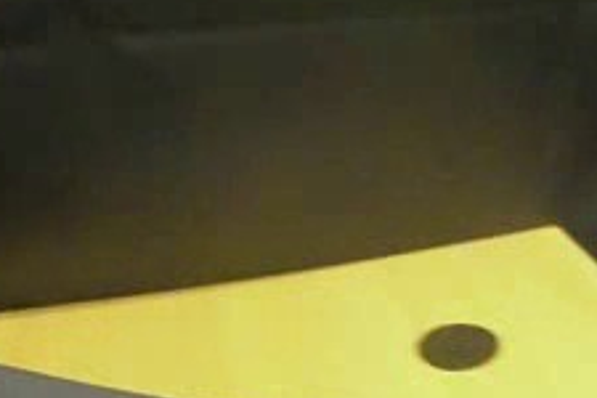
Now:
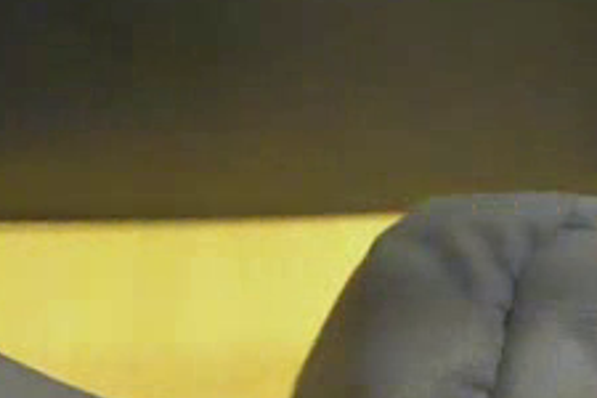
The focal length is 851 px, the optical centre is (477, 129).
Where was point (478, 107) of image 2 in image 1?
[427, 136]
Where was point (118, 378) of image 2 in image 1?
[184, 381]
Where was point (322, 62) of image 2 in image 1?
[306, 108]
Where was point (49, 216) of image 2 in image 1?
[100, 284]
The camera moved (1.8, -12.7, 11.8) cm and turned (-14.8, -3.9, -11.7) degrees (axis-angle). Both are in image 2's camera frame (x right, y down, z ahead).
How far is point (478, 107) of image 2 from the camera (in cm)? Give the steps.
Same point in image 1: (427, 136)
Lens distortion: small
With the camera's turn undone = (427, 136) rotated by (14.8, 3.9, 11.7) degrees = (507, -91)
Parallax in y = -91 − 107 = -198 px
Pixels from centre = -91 − 129 = -220 px
Depth = (focal length × move down − pixels from centre × move ahead) / parallax = (851 × (-12.7) − (-220) × 11.8) / (-198) = (-10807.7 − (-2596)) / (-198) = -8211.7 / (-198) = 41.5 cm
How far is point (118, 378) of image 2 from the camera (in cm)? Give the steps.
Same point in image 1: (184, 381)
Lens distortion: too large to triangulate
Estimated depth ≈ 37.0 cm
